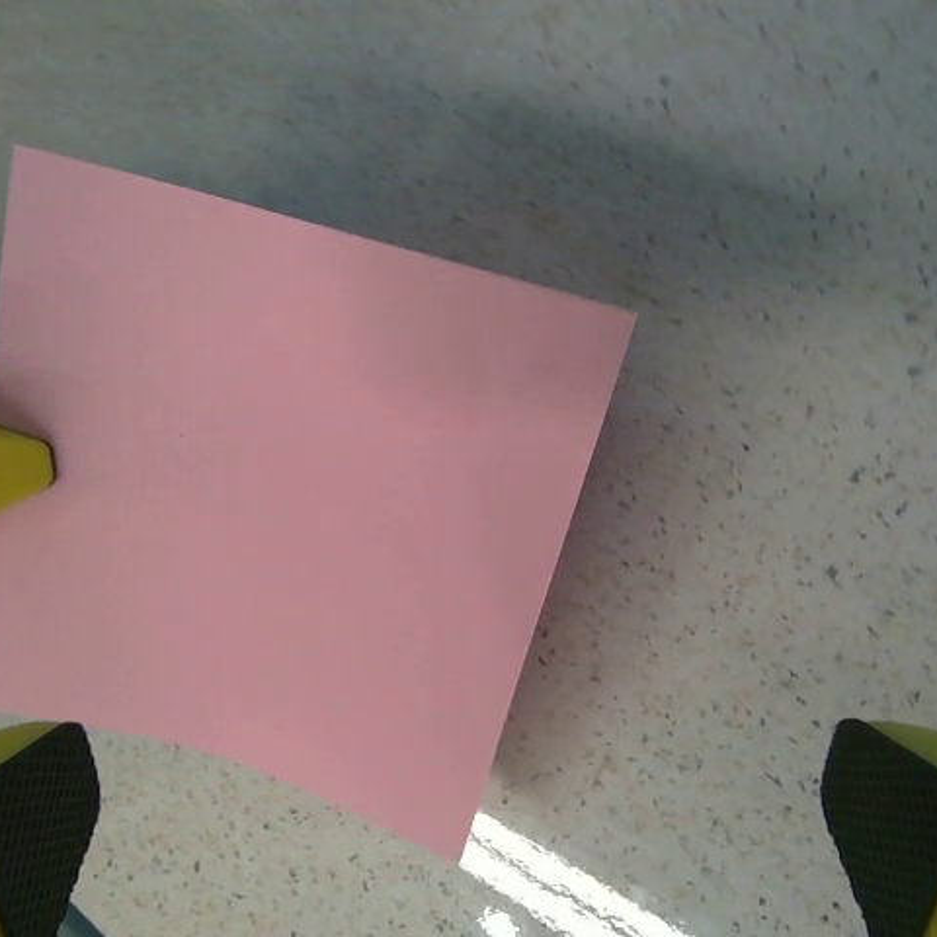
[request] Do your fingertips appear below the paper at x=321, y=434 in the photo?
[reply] yes
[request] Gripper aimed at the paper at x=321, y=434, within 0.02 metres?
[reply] no
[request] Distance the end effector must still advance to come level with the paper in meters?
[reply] 0.143 metres
